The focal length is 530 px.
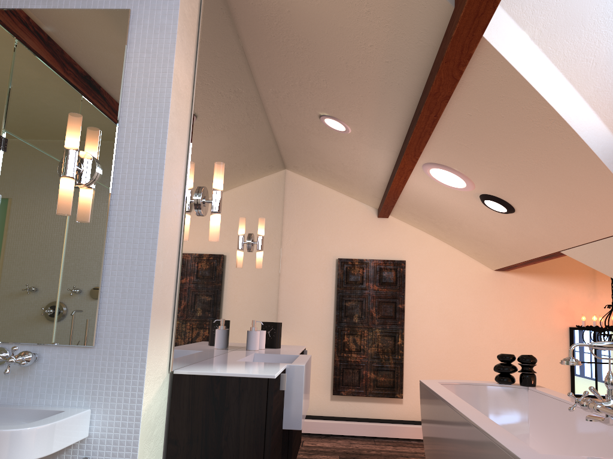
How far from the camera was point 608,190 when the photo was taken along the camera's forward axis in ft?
8.04

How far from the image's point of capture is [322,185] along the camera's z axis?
528cm

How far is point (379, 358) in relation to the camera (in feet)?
16.2

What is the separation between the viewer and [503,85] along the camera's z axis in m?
2.12

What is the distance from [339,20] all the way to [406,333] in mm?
3383

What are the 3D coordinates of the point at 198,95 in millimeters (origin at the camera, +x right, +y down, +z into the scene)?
(-424, -608, 2081)

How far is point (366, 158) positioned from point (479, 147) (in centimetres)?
117

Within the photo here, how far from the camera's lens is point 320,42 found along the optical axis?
2506mm

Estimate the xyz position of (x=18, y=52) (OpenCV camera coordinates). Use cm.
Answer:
(-100, -69, 184)

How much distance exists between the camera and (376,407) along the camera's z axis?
16.3 feet

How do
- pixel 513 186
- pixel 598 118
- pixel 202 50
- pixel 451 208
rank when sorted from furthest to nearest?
pixel 451 208
pixel 513 186
pixel 598 118
pixel 202 50

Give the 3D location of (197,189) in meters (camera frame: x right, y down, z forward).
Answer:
(-0.43, -0.24, 2.11)

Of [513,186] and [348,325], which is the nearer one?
[513,186]

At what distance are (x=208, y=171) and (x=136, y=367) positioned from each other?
0.93 m

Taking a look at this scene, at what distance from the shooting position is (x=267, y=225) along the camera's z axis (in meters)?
4.17

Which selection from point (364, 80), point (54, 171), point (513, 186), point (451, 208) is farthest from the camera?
point (451, 208)

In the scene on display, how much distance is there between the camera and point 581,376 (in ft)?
16.0

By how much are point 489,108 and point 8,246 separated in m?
1.97

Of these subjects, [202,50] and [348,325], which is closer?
[202,50]

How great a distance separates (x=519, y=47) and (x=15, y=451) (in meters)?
2.11

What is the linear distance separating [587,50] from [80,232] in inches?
79.8

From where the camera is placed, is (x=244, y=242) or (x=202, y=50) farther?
(x=244, y=242)

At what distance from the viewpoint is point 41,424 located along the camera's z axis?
1.41 meters
